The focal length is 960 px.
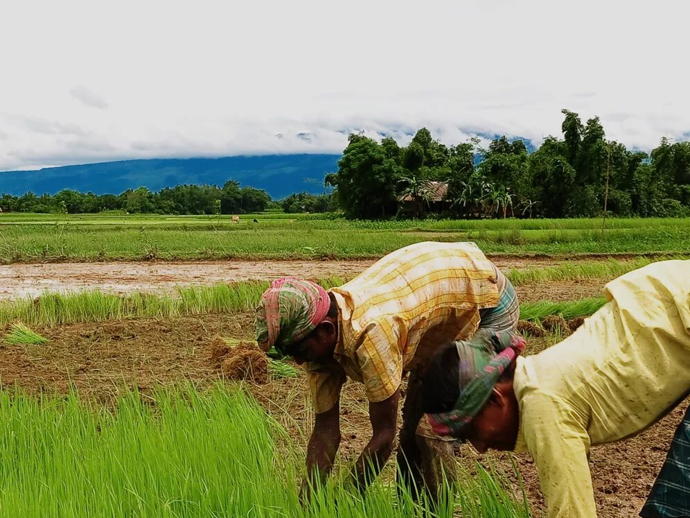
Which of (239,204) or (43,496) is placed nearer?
(43,496)

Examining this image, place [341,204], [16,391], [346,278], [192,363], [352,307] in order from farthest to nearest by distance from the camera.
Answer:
[341,204] → [346,278] → [192,363] → [16,391] → [352,307]

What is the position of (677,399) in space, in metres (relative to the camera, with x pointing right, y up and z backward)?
(0.82, -0.36, -2.58)

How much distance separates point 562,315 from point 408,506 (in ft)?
20.9

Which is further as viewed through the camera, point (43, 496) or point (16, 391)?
point (16, 391)

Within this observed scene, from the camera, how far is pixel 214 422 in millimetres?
3712

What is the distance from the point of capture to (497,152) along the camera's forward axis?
48362 mm

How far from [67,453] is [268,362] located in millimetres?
3298

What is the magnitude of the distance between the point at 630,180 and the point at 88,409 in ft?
150

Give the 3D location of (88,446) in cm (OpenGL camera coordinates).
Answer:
(-95, -70, -347)

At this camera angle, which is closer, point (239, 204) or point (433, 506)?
point (433, 506)

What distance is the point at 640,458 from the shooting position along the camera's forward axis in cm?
492

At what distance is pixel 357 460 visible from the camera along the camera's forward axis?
10.4 feet

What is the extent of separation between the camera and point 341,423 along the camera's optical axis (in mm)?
5354

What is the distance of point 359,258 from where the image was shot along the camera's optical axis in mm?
20324

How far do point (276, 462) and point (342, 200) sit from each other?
1926 inches

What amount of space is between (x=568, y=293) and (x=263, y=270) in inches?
277

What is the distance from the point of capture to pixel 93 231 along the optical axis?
92.1 feet

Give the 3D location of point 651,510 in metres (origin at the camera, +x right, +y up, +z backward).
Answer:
(0.72, -0.60, -2.43)

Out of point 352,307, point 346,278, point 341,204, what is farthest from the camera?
point 341,204

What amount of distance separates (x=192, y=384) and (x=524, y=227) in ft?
87.2

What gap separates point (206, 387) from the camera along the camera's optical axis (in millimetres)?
5857

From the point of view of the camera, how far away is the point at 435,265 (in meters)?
3.30
